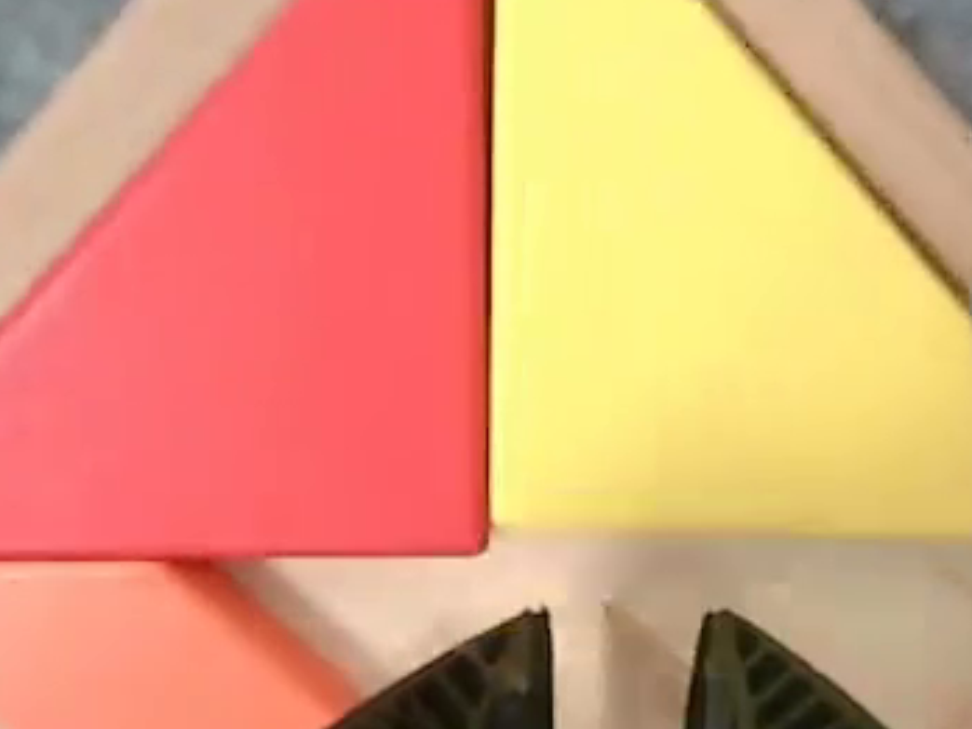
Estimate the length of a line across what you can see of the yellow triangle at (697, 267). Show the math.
Real size: about 4.5 cm
Endpoints: (492, 440), (832, 154)
Apparent size = sqrt((832 - 492)^2 + (440 - 154)^2) = 444 px
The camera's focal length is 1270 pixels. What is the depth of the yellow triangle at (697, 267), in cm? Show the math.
Depth = focal length * real size / apparent size = 1270 * 4.5 / 444 = 12.9 cm
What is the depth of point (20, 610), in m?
0.136
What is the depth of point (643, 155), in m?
0.127
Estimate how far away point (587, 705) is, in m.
0.148
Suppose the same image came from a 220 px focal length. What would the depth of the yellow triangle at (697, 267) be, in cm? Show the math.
Depth = focal length * real size / apparent size = 220 * 4.5 / 444 = 2.2 cm
